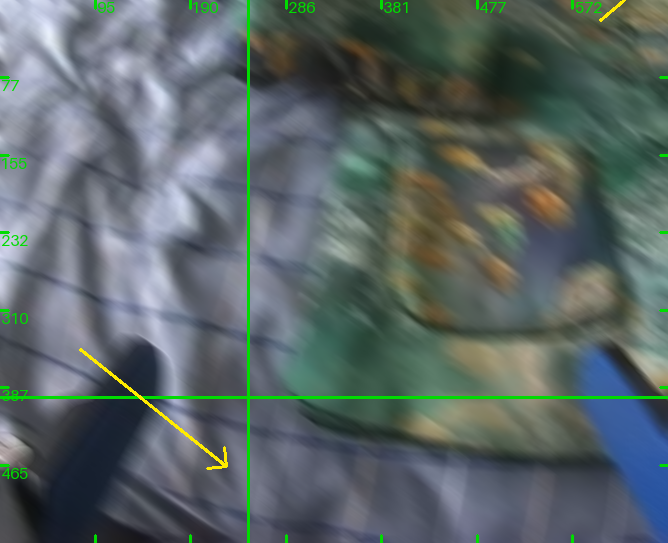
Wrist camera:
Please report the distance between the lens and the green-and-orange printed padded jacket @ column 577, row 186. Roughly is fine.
283 millimetres.
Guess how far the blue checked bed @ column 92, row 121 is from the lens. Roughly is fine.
382 millimetres.
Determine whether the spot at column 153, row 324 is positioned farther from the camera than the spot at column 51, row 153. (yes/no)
No.
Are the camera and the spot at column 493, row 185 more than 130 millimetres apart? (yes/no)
Yes.
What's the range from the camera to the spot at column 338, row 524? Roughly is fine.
247 millimetres.
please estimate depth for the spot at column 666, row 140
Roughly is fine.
306 millimetres.
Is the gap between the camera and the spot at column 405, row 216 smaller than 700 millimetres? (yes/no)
Yes.
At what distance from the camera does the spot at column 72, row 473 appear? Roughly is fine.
74 millimetres.
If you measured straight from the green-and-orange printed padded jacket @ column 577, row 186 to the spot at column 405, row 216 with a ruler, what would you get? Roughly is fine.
112 millimetres.
